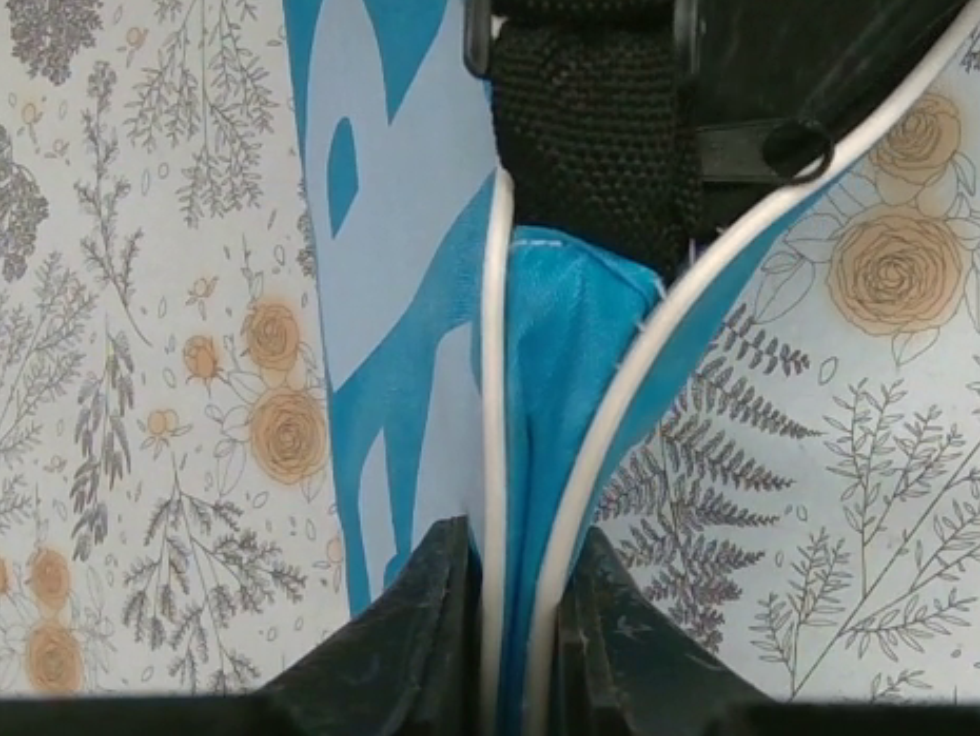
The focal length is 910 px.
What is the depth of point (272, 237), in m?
0.370
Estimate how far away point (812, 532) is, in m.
0.291
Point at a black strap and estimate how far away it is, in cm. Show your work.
Pixel: (582, 70)
Opposite edges: (493, 108), (683, 84)
Span in the image = sqrt((683 - 493)^2 + (108 - 84)^2) = 192 px
True span ≈ 2.1 cm
Distance from the camera = focal length * true span / span in the image = 910 * 2.1 / 192 = 10.0 cm
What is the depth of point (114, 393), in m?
0.409
